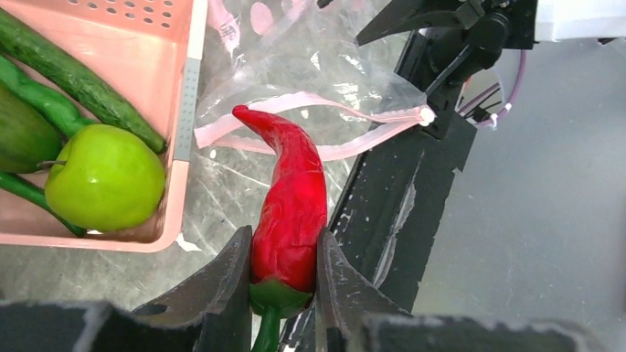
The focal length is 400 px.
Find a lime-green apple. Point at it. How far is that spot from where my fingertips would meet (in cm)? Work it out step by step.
Where the fingertips would meet: pixel (289, 238), depth ≈ 14.9 cm
Lime-green apple: pixel (103, 188), depth ≈ 26.2 cm
Forward = object depth − fingertip depth = 26.2 − 14.9 = 11.3 cm
Right of the fingertips ≈ -12.9 cm
Down from the fingertips ≈ -1.9 cm
Total distance = √(forward² + right² + down²) = √(11.3² + (-12.9)² + (-1.9)²) = 17.3 cm
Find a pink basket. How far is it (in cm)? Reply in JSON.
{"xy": [122, 17], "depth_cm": 34.2}
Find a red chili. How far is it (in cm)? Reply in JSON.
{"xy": [294, 211], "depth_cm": 13.4}
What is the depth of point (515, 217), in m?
0.503
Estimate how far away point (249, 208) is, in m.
0.377
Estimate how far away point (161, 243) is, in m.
0.265
